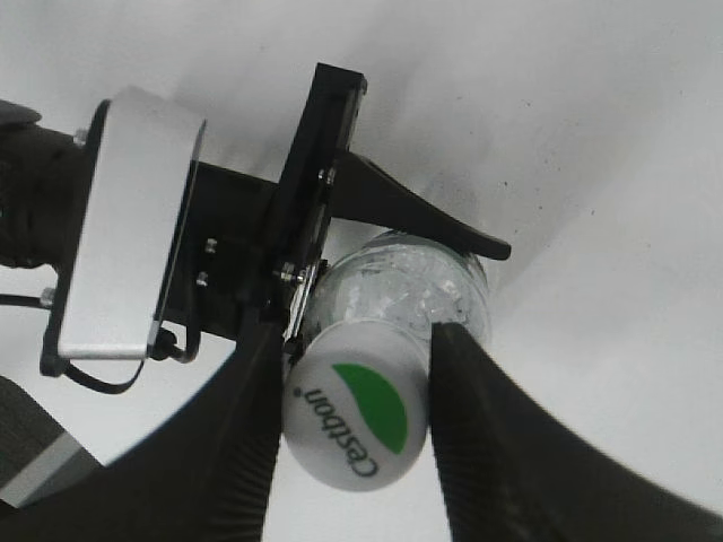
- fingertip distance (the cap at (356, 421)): 18 mm.
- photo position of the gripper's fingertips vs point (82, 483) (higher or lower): Higher.
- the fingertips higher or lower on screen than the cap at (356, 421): Higher.
